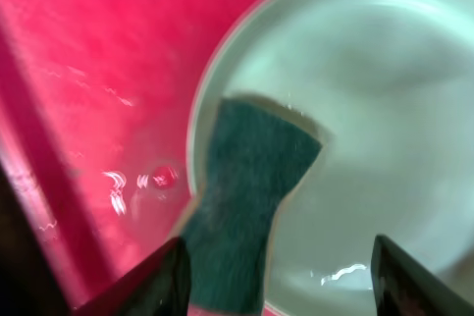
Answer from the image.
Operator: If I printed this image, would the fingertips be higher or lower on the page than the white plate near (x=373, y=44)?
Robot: In the image, the fingertips appear lower than the white plate near (x=373, y=44).
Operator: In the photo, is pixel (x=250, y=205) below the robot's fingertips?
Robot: No.
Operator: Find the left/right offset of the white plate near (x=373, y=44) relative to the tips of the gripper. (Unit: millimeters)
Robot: I need to move sideways to line up with the white plate near (x=373, y=44), and the move is 50 millimeters right.
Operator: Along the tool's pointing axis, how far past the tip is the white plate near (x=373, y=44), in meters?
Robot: Ignoring sideways offset, the white plate near (x=373, y=44) is ahead of the fingertips along the gripper's axis by 0.106 meters.
